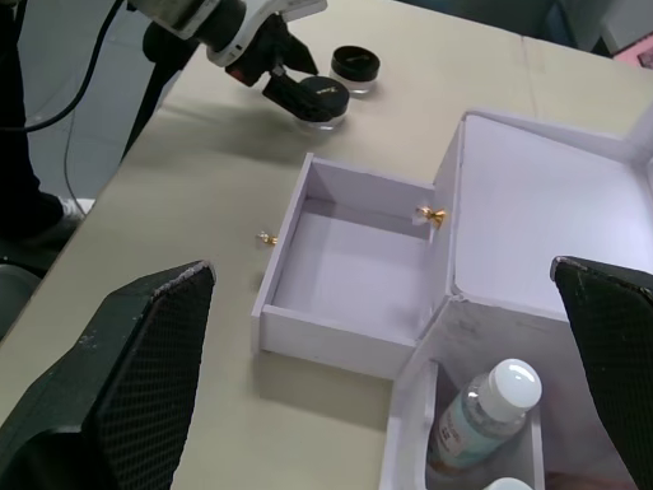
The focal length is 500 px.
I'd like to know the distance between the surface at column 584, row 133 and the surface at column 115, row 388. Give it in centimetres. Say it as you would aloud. Thirty-two centimetres
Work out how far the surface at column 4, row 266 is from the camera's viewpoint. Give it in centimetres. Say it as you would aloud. Forty-three centimetres
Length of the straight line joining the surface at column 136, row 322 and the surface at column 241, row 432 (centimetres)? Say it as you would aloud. Twenty-three centimetres
